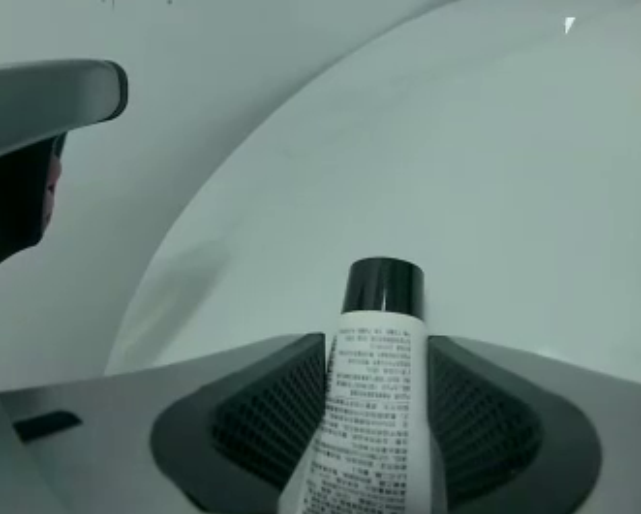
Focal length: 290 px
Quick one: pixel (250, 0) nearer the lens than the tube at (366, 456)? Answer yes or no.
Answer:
No
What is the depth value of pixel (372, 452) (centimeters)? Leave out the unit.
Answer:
8.9
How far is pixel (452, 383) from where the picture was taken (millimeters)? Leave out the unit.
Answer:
86
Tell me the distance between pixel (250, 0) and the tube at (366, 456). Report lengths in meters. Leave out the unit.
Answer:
0.492
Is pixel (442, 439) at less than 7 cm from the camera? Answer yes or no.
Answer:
No
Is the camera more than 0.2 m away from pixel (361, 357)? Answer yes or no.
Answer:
No
